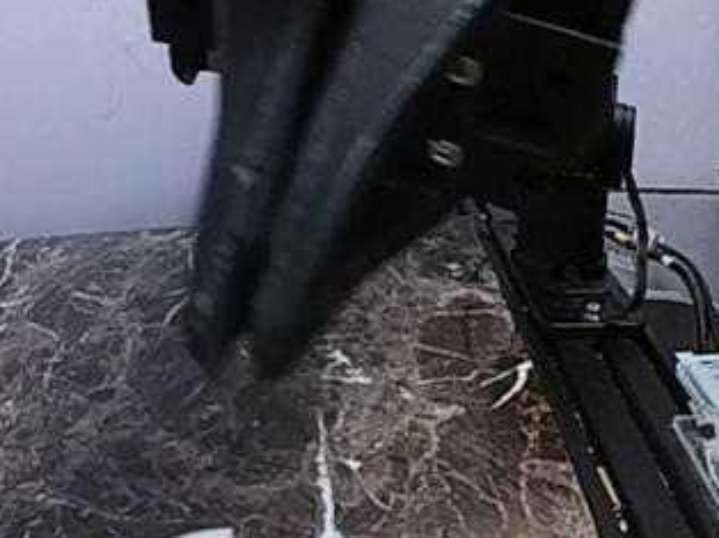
Which one's further back, the spot at (287, 317) or the spot at (60, 383)?
Answer: the spot at (60, 383)
Which one's further back, the spot at (587, 296) or the spot at (569, 72)?
Answer: the spot at (587, 296)
What's the camera's distance to the spot at (644, 413)?
Answer: 0.384 m
What is the depth value of the spot at (298, 236)?
Answer: 0.110 m
